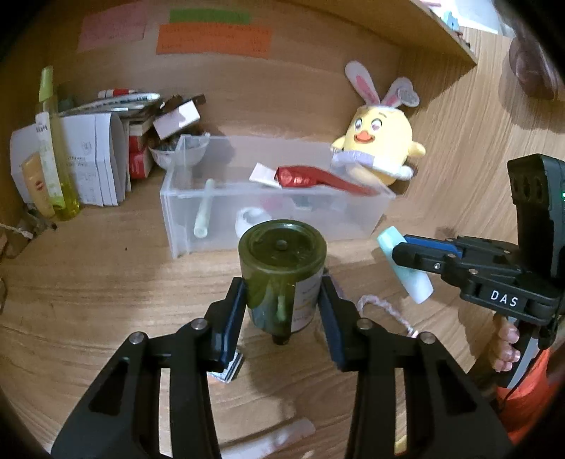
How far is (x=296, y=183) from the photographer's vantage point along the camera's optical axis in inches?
10.48

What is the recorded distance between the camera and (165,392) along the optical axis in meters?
0.10

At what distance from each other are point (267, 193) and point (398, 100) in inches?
15.50

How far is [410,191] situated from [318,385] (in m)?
0.44

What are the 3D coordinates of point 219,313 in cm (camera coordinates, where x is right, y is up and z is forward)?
(-2.7, -3.7, 8.6)

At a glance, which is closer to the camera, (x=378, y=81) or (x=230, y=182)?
(x=230, y=182)

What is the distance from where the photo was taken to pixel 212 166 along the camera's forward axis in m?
0.31

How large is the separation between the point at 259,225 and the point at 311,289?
1.62 inches

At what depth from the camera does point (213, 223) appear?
19.3 centimetres

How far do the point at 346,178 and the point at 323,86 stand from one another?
0.22 metres

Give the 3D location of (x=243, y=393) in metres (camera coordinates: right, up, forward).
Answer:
(-0.028, -0.116, 0.119)

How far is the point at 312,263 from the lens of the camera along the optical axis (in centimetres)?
8.9

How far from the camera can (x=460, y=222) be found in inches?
12.26

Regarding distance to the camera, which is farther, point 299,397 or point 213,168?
point 213,168

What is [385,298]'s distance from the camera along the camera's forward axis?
8.25 inches

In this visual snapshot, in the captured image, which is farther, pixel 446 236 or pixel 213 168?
pixel 446 236

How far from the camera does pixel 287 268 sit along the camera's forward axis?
86 millimetres

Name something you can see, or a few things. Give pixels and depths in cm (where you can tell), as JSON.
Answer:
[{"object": "dark green bottle", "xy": [283, 254], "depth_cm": 9.4}, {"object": "red packet", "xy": [318, 178], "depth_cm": 25.8}, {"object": "clear plastic box", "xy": [353, 219]}, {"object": "yellow chick plush", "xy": [381, 141], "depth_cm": 35.1}]
